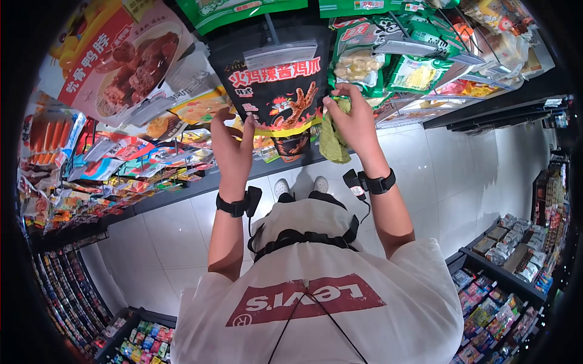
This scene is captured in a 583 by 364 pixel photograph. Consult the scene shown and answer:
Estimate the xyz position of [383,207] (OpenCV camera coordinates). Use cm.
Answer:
(17.5, 4.7, 36.2)

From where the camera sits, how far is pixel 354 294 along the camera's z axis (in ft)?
0.72

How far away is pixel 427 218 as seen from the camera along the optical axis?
1.66 m

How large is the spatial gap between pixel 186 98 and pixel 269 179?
125.5cm

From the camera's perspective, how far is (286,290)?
245mm

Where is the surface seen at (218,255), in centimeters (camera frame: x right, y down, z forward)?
(-18.7, 16.2, 37.9)

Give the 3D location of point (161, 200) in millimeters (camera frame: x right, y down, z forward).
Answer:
(-1301, 151, 1396)

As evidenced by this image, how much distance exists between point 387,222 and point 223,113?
40.6 cm

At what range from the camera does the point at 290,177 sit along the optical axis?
151.4cm

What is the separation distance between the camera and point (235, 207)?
1.180ft

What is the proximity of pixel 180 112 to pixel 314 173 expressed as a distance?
1262 mm

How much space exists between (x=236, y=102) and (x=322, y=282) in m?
0.35

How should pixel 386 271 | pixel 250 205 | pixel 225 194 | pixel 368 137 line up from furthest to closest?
pixel 250 205 > pixel 225 194 > pixel 368 137 > pixel 386 271

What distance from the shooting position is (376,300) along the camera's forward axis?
0.20 m

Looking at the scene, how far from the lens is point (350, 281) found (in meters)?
0.25

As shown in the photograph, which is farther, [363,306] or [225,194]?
[225,194]

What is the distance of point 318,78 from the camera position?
300 mm

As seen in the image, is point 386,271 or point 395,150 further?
point 395,150

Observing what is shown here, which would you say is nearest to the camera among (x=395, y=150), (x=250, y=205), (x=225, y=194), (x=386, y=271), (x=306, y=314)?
(x=306, y=314)

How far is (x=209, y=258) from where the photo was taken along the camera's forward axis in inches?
15.24

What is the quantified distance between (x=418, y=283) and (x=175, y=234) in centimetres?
194.4

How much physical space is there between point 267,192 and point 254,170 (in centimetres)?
28.3

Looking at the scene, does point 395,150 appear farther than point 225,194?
Yes
